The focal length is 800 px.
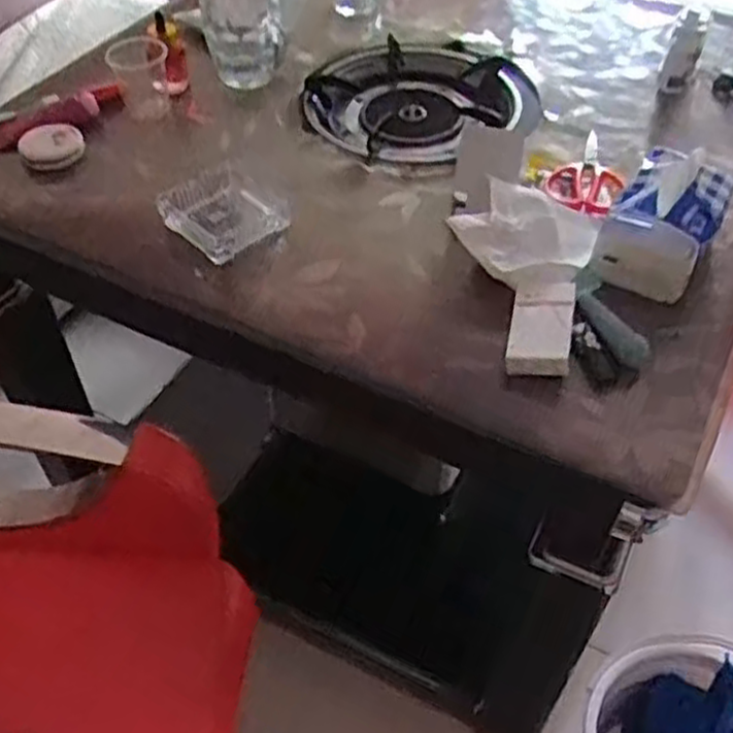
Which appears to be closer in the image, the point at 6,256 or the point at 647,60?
the point at 6,256

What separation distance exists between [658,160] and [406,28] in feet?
1.641

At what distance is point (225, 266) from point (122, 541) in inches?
12.44

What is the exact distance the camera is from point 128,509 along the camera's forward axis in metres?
0.816

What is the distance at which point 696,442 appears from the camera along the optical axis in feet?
2.207

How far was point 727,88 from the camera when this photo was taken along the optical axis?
3.337ft

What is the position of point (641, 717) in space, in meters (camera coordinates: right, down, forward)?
(0.363, 0.463, 1.053)

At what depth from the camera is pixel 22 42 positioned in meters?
1.708

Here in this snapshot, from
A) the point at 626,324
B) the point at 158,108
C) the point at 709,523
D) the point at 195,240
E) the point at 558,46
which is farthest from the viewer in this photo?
the point at 709,523

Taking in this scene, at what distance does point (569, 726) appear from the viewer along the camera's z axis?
1.289 m

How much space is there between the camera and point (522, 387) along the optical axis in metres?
0.698

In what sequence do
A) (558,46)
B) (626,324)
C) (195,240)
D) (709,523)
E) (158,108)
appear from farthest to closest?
(709,523) → (558,46) → (158,108) → (195,240) → (626,324)

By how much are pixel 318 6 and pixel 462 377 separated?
2.224ft

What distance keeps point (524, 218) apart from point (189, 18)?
0.564 meters

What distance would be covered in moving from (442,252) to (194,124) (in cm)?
40.6

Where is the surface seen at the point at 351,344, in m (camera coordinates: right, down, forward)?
(-0.014, -0.020, 0.723)

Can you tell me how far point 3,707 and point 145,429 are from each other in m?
0.332

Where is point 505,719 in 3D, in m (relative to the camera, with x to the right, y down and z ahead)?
(0.197, 0.498, 1.126)

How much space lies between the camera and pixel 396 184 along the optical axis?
902mm

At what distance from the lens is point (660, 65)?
0.981 metres

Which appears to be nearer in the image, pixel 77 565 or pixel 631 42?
pixel 77 565

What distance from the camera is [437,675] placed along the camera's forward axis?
1.145 meters

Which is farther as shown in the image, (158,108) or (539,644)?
(539,644)
